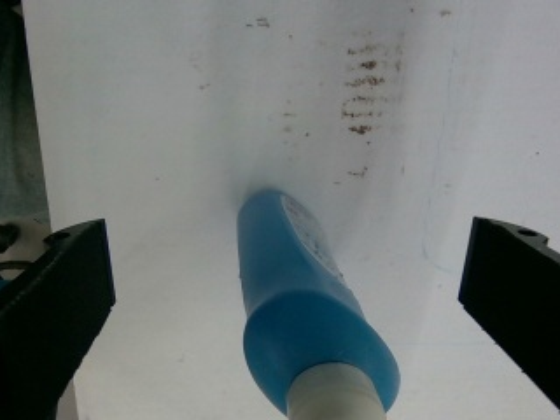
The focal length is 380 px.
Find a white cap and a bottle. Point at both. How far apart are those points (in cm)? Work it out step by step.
White cap: pixel (331, 391), depth ~ 11.9 cm
Bottle: pixel (317, 356), depth ~ 13.3 cm
Offset across the image ~ 0.6 cm
Depth offset = 13.3 - 11.9 = 1.4 cm
Distance = sqrt(offset across the image**2 + depth offset**2) = sqrt(0.6**2 + 1.4**2) = 1.5 cm
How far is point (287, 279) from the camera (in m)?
0.156
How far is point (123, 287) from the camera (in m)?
0.318
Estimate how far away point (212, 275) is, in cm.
31.6
